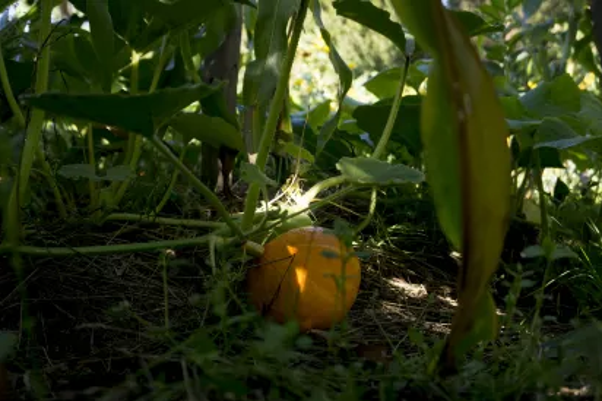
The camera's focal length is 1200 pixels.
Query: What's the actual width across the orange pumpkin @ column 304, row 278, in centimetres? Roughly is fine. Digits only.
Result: 19
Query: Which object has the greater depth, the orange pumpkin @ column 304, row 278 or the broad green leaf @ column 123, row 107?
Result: orange pumpkin
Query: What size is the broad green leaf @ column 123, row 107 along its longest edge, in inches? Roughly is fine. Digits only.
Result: 10
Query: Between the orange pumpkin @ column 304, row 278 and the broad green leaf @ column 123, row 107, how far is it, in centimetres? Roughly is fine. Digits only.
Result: 51
